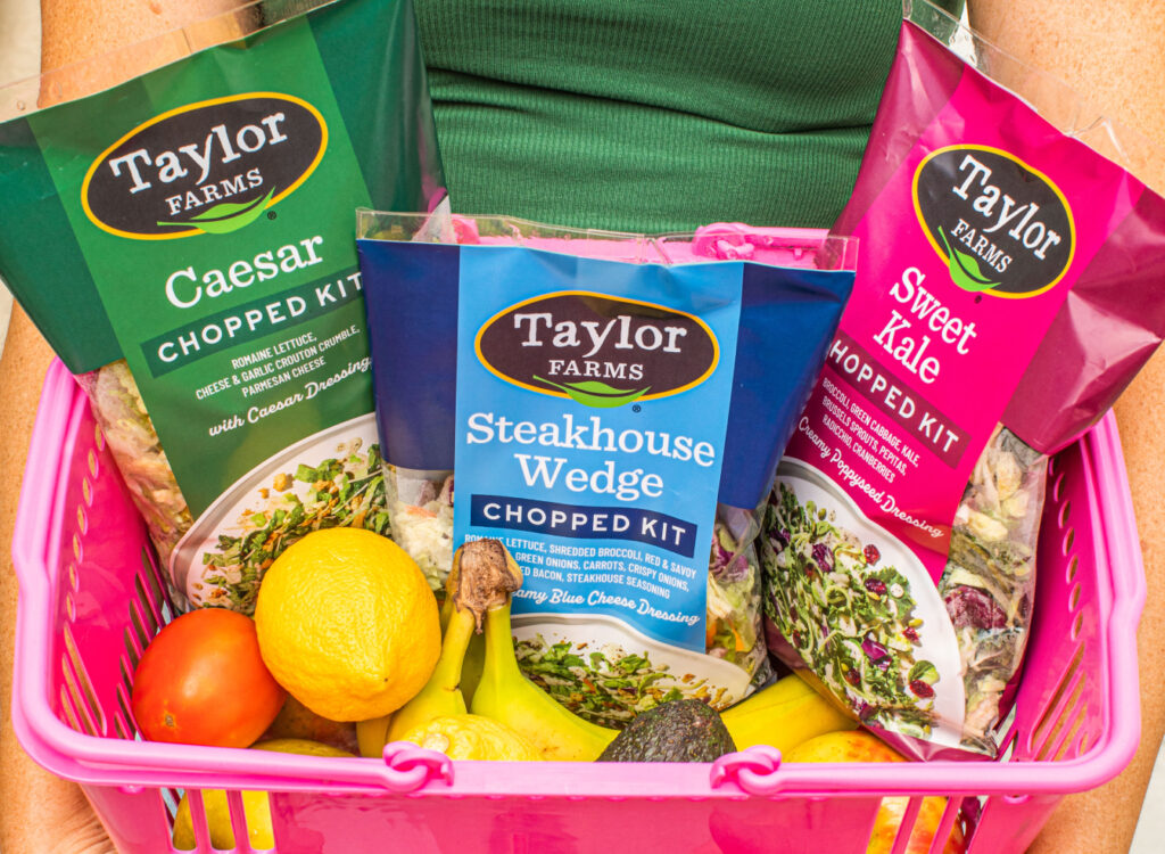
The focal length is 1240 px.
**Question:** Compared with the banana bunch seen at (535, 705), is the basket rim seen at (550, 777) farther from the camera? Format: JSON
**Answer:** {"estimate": false}

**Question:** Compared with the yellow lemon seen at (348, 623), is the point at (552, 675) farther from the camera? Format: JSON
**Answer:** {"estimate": true}

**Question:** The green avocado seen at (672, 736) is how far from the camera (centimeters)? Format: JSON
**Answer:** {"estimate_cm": 53.5}

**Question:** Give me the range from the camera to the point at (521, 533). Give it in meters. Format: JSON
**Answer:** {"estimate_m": 0.590}

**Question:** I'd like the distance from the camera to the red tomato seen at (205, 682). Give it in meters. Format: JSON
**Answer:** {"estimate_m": 0.558}

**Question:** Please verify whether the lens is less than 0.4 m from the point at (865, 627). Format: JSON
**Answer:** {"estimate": false}

